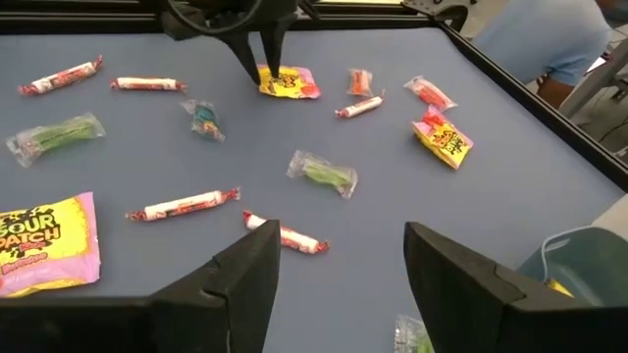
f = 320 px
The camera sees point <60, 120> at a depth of 12.5 inches.
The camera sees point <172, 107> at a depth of 14.1 inches.
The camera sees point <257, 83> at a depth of 15.5 inches.
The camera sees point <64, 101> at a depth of 13.2 inches.
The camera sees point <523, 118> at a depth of 19.1 inches.
